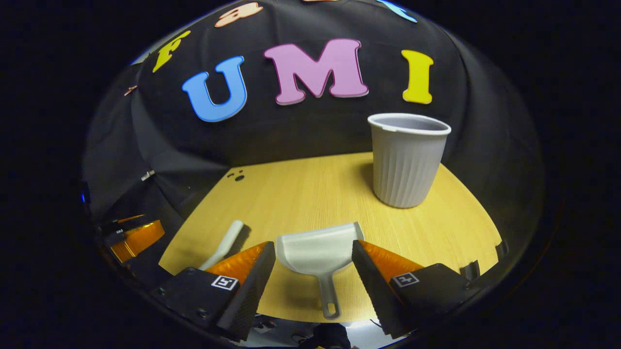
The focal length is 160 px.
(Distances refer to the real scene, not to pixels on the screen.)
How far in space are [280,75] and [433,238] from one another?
531 mm

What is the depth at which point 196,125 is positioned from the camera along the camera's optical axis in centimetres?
39.1

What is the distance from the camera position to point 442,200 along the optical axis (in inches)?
11.12

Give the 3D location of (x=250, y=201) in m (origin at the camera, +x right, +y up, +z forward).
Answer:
(-0.177, -0.078, 0.423)

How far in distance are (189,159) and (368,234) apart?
0.704 metres

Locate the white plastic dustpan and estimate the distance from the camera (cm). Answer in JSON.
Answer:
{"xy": [318, 254], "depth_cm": 24.6}

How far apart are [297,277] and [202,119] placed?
0.554 meters

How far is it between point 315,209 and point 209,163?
47.8 centimetres

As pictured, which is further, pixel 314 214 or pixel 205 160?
pixel 205 160

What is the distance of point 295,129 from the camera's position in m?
0.425

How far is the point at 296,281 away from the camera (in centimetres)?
21.2

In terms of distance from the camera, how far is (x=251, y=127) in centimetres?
41.5

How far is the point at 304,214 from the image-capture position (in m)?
0.358

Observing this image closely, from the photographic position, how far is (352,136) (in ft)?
1.475

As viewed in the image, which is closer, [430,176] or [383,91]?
[430,176]

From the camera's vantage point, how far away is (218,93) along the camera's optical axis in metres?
0.317

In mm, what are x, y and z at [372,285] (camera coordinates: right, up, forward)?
(42, -84, 76)
